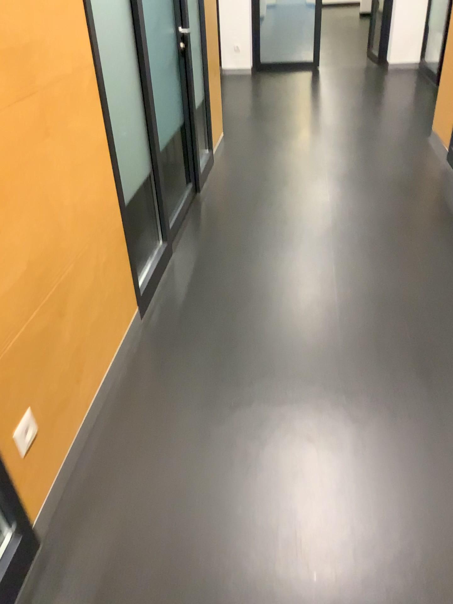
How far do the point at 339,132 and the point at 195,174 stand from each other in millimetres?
1512

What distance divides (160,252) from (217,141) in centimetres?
184

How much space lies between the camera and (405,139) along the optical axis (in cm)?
427

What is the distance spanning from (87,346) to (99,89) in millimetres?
923

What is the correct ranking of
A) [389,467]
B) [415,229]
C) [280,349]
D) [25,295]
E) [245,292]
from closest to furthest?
[25,295] < [389,467] < [280,349] < [245,292] < [415,229]

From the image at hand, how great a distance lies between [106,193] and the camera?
1.84 m

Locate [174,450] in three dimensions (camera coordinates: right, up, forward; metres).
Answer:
(-0.17, -0.52, 1.66)

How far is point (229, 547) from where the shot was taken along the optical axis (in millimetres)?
1383

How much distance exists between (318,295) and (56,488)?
1.41 metres

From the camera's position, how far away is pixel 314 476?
5.09 ft

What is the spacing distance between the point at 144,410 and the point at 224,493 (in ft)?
1.47

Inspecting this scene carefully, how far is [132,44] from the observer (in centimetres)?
205

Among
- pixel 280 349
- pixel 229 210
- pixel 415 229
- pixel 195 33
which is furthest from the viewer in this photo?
pixel 195 33

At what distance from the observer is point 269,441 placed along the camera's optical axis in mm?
1678

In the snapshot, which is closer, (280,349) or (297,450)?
(297,450)

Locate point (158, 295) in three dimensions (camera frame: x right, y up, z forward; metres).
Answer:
(-0.34, 0.00, 2.49)

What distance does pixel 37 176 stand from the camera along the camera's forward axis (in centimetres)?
134

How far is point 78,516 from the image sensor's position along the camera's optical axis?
1.49 metres

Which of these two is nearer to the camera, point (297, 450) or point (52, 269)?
point (52, 269)

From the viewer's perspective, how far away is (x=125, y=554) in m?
1.39

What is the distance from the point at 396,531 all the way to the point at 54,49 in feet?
5.42

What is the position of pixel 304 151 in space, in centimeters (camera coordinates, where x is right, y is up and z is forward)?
(65, 118, 411)
